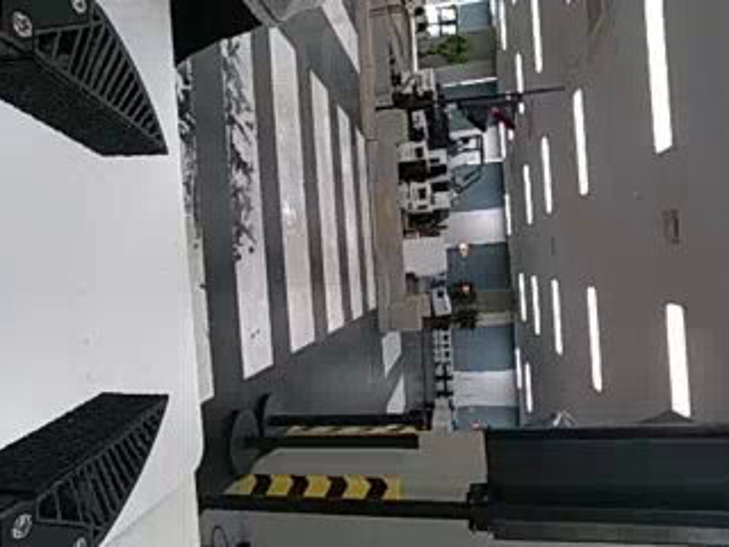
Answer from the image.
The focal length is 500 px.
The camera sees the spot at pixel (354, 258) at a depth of 5.35 m.
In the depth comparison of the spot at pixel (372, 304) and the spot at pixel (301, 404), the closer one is the spot at pixel (301, 404).
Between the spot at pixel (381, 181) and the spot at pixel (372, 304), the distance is 2.02 m.
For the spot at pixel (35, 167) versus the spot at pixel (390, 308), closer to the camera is the spot at pixel (35, 167).
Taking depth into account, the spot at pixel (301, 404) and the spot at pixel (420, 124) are 6.87 m apart.
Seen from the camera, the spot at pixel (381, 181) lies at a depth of 7.31 m.
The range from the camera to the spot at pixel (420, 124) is 9.07 m.
